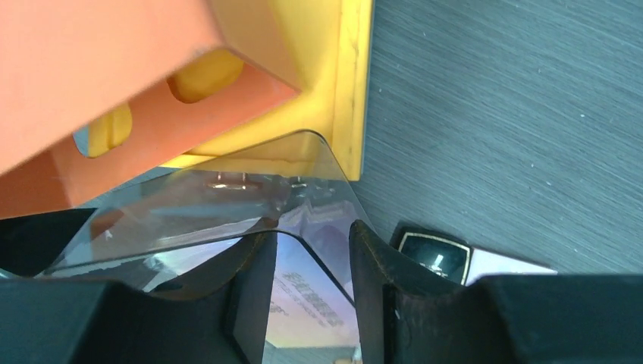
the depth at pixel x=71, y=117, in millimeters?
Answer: Close to 114 millimeters.
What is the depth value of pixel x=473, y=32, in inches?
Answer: 11 inches, roughly.
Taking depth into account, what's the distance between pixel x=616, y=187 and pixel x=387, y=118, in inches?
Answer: Best guess: 8 inches.
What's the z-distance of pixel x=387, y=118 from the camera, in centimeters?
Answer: The camera is 31 centimeters from pixel x=387, y=118.
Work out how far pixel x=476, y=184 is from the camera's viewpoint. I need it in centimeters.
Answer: 30 centimeters, roughly.
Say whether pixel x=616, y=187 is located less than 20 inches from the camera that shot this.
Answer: Yes.
